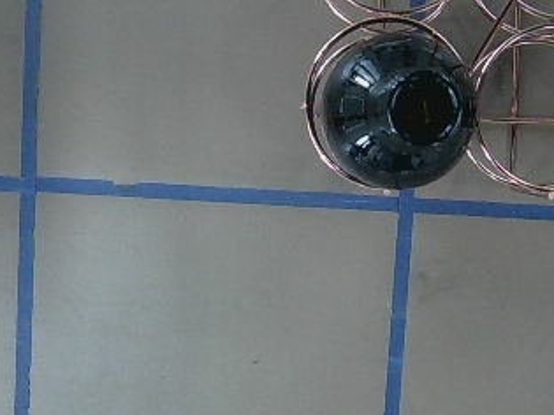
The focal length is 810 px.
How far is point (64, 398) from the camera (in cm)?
53.4
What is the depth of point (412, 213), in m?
0.53
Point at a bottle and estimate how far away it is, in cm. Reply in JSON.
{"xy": [400, 99], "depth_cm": 27.0}
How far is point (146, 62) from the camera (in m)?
0.51
